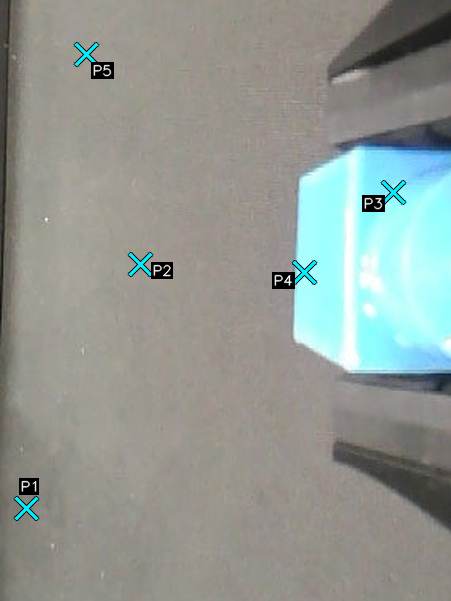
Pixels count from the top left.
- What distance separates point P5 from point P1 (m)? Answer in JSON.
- {"result_m": 0.582}
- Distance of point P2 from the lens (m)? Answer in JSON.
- {"result_m": 0.788}
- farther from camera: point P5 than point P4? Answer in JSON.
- {"result": true}
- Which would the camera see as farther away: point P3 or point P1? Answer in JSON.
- {"result": "point P1"}
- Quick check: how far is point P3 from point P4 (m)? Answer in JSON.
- {"result_m": 0.024}
